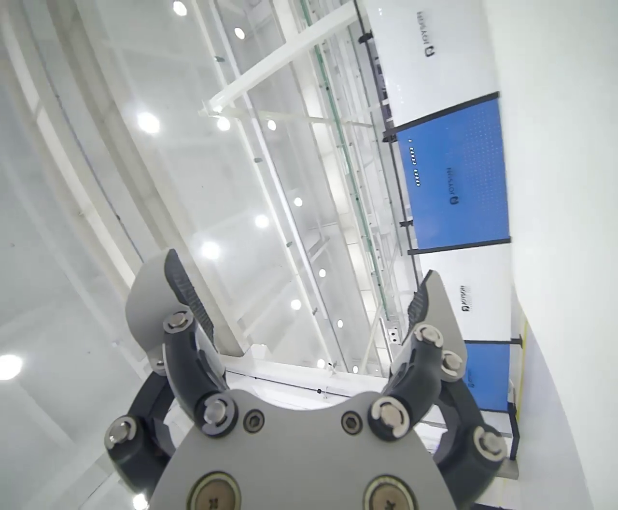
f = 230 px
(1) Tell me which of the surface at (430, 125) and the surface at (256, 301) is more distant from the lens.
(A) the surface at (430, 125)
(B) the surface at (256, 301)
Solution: B
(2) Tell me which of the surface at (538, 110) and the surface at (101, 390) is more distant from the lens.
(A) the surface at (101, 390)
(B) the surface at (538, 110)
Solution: A
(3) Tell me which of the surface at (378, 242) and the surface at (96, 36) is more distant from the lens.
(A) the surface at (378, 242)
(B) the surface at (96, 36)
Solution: A
